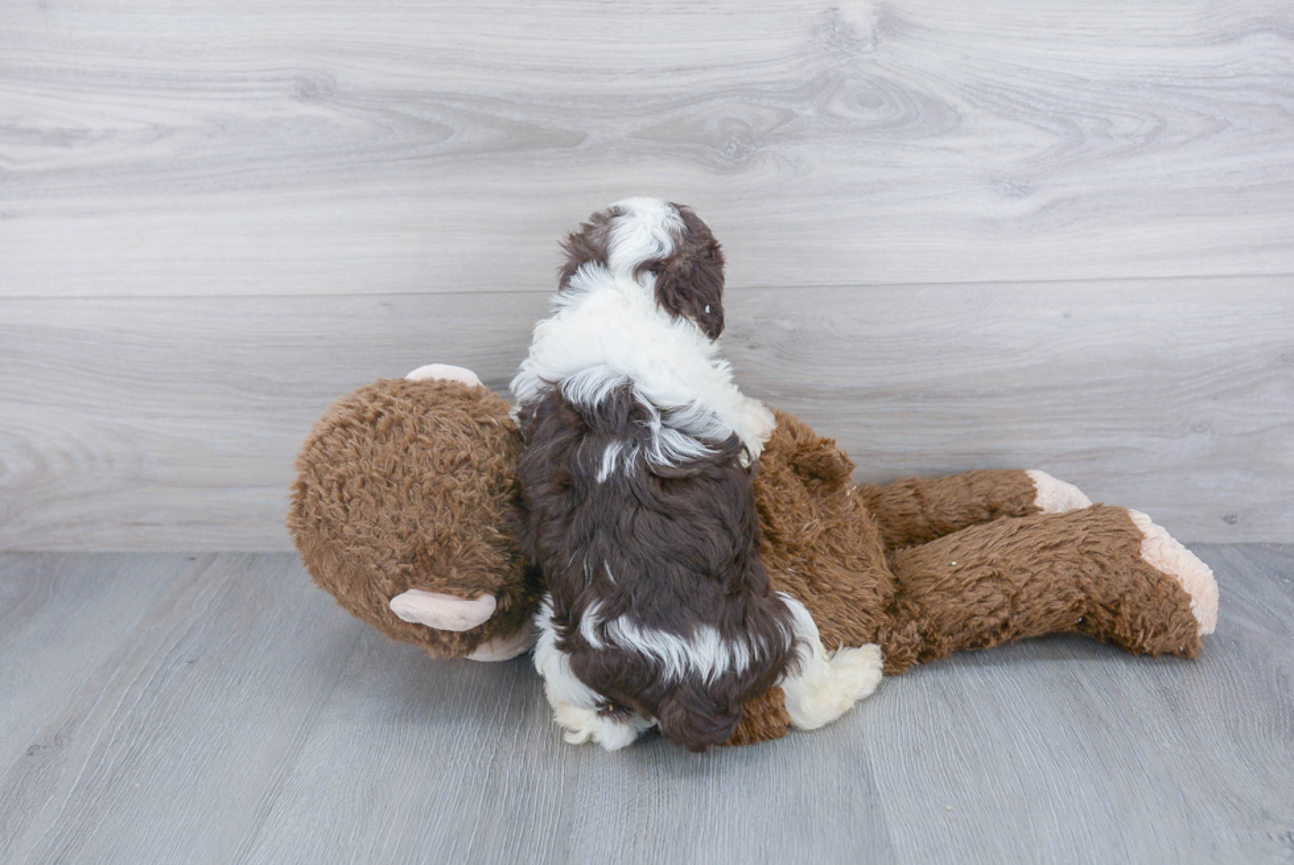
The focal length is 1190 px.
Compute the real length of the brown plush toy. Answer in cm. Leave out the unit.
50.9
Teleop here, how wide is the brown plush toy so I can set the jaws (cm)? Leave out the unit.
18.0
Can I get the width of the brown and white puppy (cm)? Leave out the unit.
11.2
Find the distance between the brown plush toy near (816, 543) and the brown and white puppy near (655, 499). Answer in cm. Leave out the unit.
11.9
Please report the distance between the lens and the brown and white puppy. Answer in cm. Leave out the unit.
58.3
